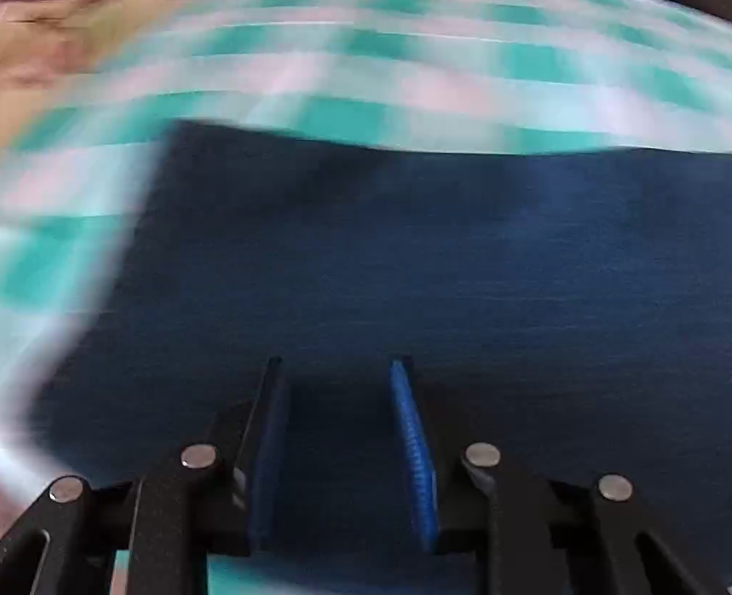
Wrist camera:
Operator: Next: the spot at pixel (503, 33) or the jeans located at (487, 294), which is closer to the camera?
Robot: Weighing the spot at pixel (503, 33) against the jeans located at (487, 294) for camera distance, the nearer is the jeans located at (487, 294).
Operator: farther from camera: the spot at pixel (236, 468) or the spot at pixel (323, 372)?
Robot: As for the spot at pixel (236, 468) and the spot at pixel (323, 372), the farther away is the spot at pixel (323, 372).
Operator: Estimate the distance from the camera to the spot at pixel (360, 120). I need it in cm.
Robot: The distance between the lens and the spot at pixel (360, 120) is 20.8 cm.
